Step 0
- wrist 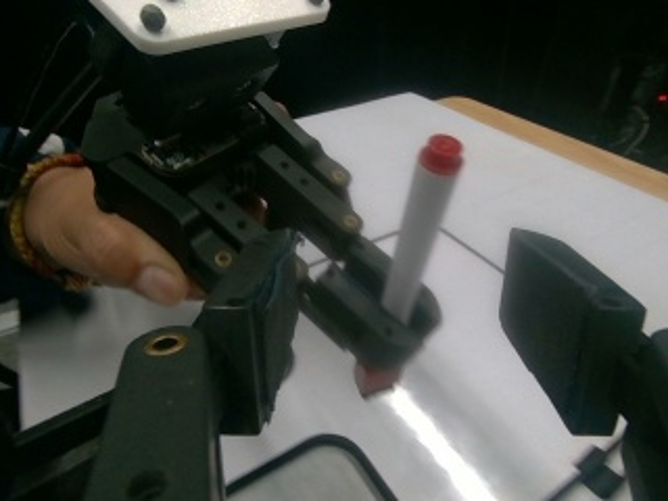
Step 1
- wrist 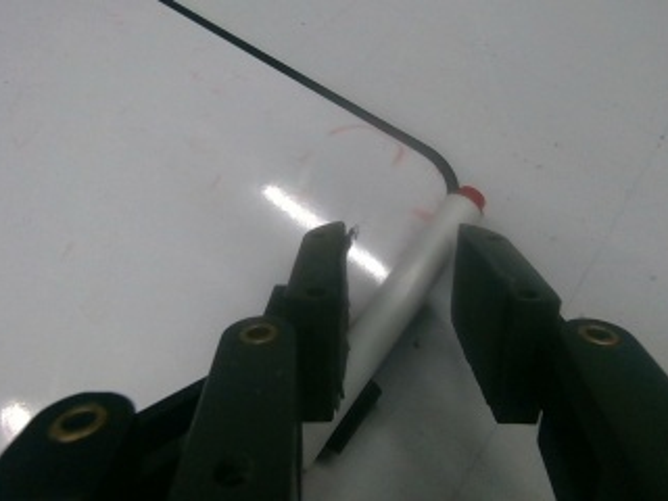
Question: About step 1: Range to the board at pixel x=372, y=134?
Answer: Looks like 140 mm.

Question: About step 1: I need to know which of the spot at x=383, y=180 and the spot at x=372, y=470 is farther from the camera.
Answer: The spot at x=383, y=180 lies farther out.

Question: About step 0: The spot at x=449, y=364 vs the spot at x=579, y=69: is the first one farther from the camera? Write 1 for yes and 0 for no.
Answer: 0

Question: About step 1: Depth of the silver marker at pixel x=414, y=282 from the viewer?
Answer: It's roughly 113 mm from the lens.

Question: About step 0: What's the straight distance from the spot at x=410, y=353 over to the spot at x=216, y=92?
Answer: I get 104 mm.

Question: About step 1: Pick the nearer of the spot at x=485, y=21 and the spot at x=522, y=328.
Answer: The spot at x=522, y=328, it seems.

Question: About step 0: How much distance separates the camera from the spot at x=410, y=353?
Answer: About 141 mm from the camera.

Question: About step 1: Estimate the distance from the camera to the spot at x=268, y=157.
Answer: Its depth is about 137 mm.

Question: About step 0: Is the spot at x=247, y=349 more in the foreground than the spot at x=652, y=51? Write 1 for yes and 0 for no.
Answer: 1

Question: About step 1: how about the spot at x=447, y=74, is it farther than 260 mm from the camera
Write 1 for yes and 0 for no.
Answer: 0

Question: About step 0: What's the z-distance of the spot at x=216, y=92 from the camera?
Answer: Maybe 148 mm.

